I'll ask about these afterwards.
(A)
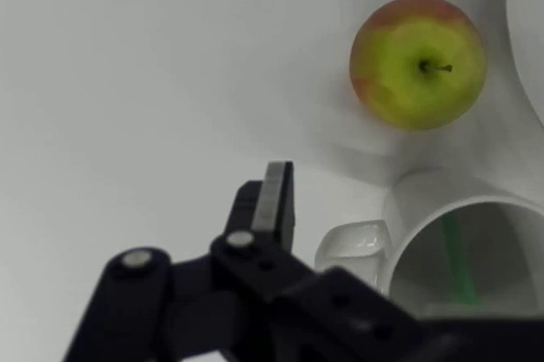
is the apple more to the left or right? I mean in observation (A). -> right
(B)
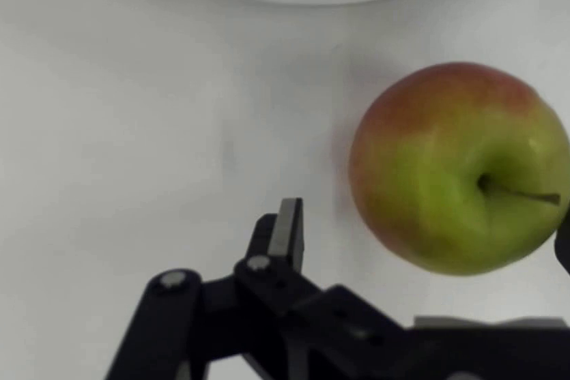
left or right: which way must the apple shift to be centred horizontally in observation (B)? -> left
